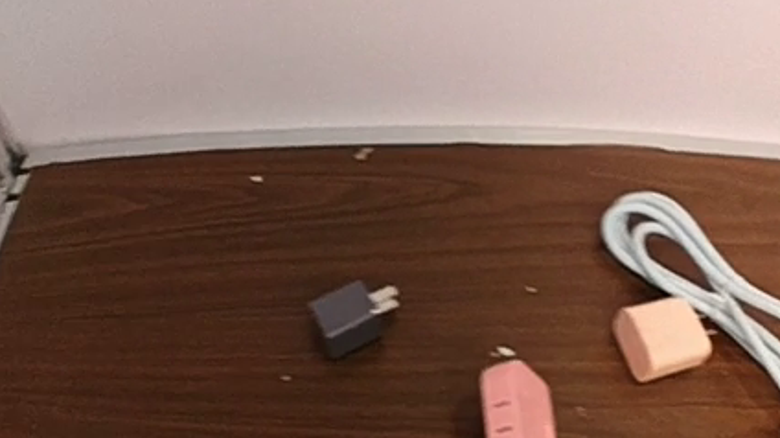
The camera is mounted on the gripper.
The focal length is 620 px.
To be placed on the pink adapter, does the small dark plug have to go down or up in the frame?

down

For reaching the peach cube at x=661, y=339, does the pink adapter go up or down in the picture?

up

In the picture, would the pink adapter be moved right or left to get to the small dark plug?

left

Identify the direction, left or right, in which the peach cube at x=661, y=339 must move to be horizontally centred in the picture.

left

